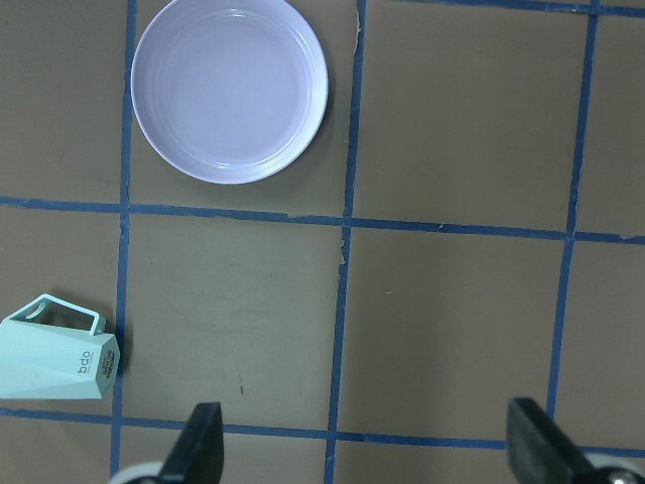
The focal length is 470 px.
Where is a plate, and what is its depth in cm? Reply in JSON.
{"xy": [229, 73], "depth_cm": 49.4}
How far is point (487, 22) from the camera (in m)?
0.49
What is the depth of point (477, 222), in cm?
50.5
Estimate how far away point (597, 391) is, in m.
0.52
